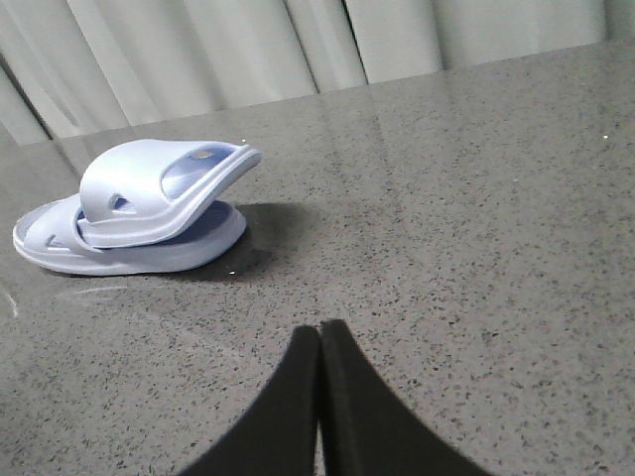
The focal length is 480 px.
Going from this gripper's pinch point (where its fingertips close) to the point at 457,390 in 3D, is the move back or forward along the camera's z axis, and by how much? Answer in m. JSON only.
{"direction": "forward", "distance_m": 0.108}

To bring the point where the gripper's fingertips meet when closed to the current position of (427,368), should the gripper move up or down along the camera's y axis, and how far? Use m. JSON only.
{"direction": "down", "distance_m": 0.038}

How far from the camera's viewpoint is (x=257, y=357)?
0.937 feet

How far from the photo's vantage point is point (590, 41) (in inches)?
19.77

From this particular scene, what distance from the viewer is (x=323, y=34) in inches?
23.84

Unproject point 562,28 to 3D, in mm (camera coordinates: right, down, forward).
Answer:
(249, -207, 507)

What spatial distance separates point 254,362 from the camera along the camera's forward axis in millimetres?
283

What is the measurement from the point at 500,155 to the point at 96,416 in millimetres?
333

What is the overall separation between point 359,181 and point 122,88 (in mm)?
551

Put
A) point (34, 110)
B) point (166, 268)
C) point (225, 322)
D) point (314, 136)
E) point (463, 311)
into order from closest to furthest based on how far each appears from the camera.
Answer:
point (463, 311) → point (225, 322) → point (166, 268) → point (314, 136) → point (34, 110)

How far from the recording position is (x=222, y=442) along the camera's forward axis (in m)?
0.069

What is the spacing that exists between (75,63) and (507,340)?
820mm

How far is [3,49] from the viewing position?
0.866 m

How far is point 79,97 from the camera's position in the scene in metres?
0.849

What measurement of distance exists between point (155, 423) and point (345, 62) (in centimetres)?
48.8

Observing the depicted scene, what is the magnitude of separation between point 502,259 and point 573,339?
6.8 centimetres

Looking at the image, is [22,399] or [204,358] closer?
[204,358]

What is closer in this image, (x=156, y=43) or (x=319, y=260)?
(x=319, y=260)

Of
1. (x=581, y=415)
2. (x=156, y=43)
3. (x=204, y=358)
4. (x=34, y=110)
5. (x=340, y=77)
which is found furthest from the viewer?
(x=34, y=110)

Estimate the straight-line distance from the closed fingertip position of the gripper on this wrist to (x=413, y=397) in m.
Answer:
0.130

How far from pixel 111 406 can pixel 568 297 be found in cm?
26.3

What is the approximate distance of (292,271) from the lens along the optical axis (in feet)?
1.128

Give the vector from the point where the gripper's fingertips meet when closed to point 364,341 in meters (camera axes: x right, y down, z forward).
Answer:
(0.023, 0.031, 0.151)

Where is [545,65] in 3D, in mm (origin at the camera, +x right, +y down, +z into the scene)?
(225, -163, 493)

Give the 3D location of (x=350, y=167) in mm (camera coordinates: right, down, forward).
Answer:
(27, -56, 449)

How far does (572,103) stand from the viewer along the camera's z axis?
1.349 ft

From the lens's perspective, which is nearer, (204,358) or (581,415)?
(581,415)
